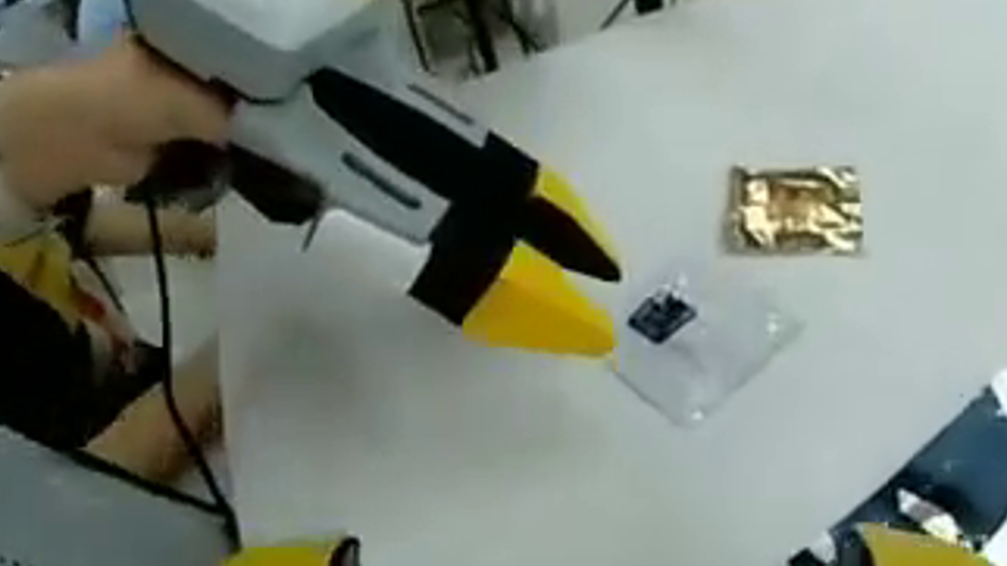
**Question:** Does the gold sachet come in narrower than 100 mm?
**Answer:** Yes.

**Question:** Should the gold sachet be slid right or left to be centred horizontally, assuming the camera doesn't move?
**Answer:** Left.

